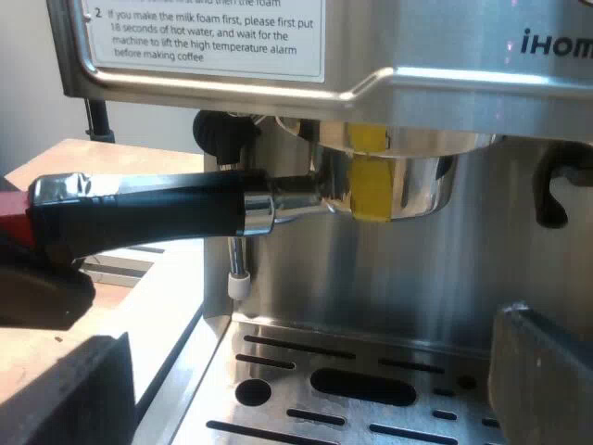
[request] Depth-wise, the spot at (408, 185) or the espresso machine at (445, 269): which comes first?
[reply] spot at (408, 185)
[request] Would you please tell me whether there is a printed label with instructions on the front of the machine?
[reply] Yes, there is.
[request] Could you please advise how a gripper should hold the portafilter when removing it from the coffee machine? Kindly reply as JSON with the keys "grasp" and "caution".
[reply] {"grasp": "Hold it firmly by the handle, turn it sideways to unlock it, then lower it while keeping it level.", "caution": "Avoid touching the metal head, which may be hot, and make sure any pressure has been released first."}
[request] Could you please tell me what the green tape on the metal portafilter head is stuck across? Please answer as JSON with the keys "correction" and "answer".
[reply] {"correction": "The tape is yellow, not green.", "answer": "It is on the side of the metal portafilter head, with another yellow piece just above it on the machine."}
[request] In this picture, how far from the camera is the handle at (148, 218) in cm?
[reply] 20.1
